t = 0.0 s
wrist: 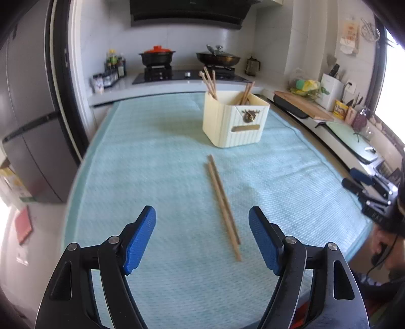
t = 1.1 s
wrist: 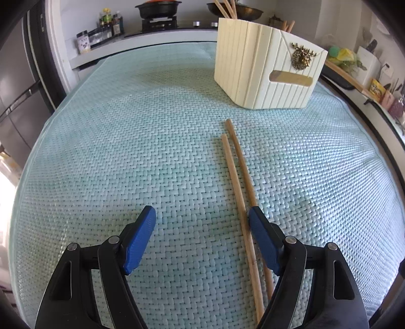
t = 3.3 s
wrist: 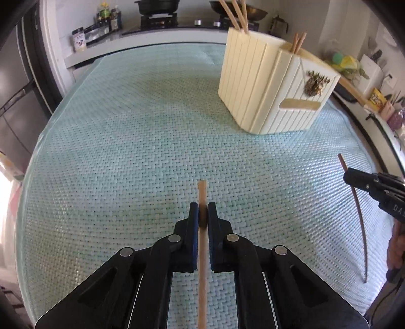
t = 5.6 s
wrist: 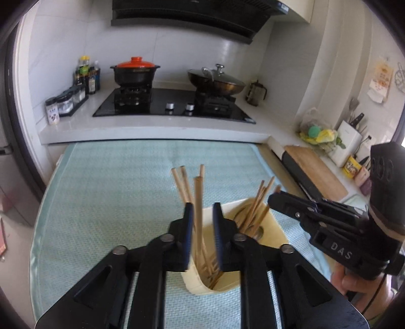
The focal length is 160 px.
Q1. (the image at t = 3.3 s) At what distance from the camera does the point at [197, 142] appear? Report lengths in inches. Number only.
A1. 7.7

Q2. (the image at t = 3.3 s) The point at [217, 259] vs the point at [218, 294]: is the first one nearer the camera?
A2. yes

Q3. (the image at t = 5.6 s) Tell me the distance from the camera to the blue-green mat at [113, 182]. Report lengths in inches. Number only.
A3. 14.9

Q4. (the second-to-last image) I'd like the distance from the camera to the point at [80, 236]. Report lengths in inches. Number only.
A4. 4.6

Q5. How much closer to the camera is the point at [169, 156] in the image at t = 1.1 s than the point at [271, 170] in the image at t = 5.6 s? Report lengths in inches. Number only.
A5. 16.2

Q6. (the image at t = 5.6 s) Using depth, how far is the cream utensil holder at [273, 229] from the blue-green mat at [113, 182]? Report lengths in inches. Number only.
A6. 15.5

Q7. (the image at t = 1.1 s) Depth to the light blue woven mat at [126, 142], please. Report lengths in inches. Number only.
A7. 6.6

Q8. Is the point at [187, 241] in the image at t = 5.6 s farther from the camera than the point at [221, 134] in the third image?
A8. no

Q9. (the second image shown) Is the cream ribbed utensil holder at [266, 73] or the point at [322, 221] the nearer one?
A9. point at [322, 221]

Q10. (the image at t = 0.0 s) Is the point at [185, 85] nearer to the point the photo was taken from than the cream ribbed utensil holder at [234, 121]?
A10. no

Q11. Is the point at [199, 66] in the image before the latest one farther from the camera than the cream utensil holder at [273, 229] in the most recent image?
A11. yes

